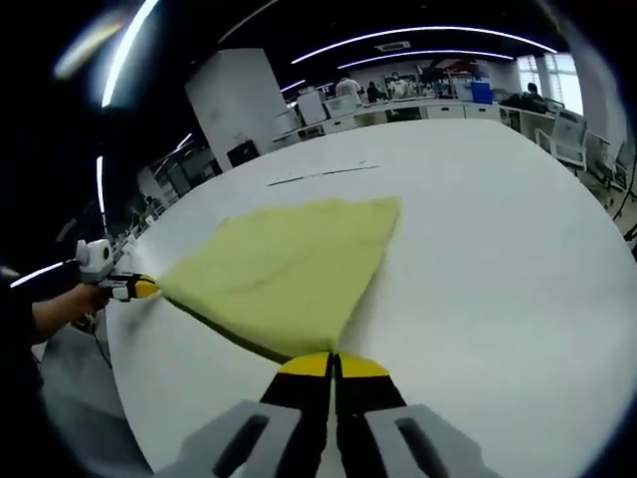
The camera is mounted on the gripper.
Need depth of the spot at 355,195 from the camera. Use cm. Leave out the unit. 30.6
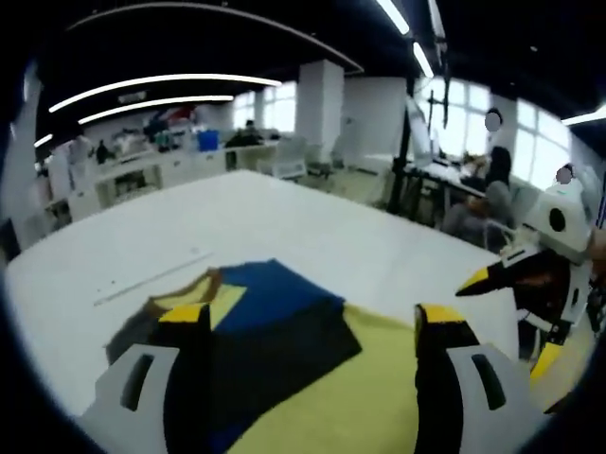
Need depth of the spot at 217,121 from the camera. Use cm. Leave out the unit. 511.5
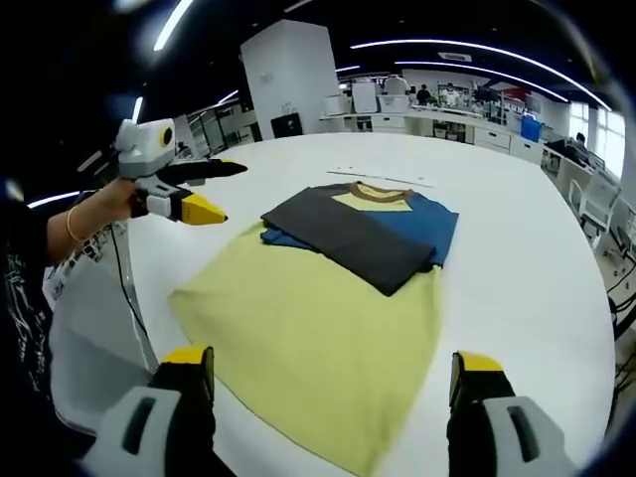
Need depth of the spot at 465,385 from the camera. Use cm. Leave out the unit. 6.2
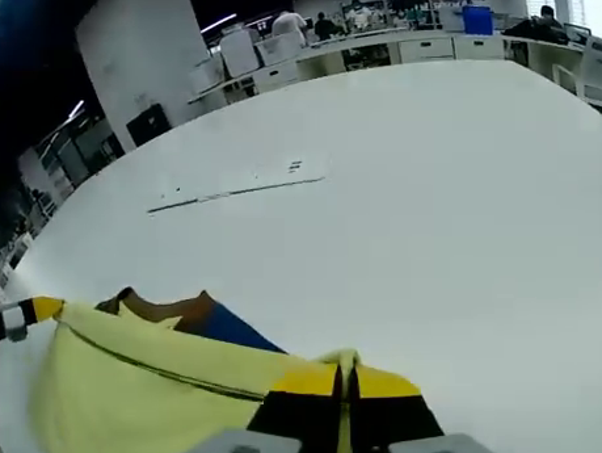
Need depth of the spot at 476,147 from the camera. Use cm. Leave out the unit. 23.4
